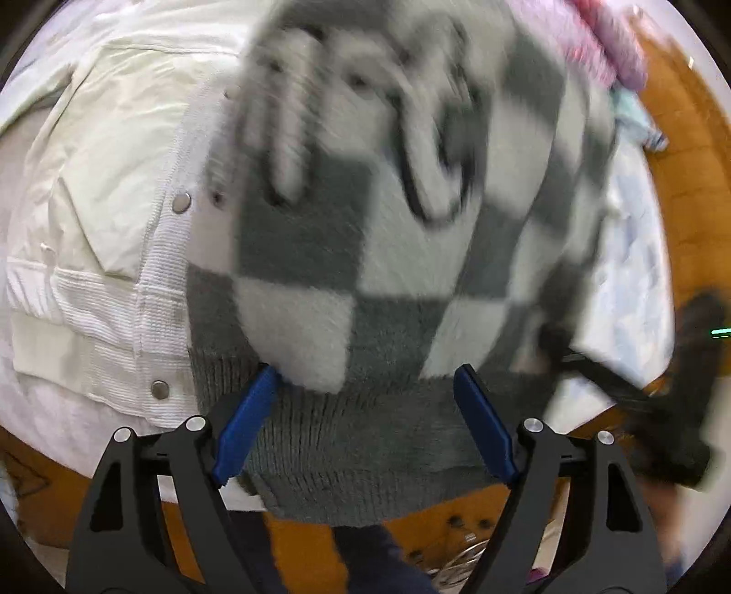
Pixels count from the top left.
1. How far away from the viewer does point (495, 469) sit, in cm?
7.0 cm
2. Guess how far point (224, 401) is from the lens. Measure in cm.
8.6 cm
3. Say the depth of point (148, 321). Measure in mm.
143 mm
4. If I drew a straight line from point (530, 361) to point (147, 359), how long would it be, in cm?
26.0 cm
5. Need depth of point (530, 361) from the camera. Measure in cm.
16.4 cm
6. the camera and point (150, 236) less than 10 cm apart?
No
